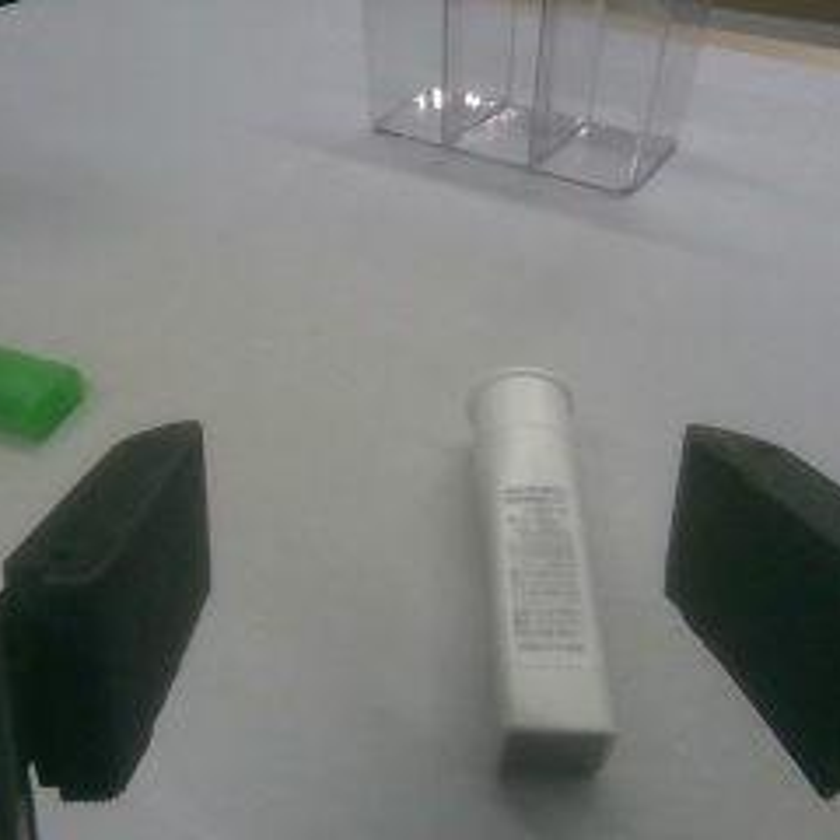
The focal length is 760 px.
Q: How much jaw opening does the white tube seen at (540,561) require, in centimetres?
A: 2.1 cm, roughly.
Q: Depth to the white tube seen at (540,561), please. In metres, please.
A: About 0.152 m from the camera.
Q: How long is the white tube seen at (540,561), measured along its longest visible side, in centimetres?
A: I'd guess 9.0 cm.
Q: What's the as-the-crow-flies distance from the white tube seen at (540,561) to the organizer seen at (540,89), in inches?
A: Looks like 8.3 in.
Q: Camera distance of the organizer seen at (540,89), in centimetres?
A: Approximately 28.9 cm.
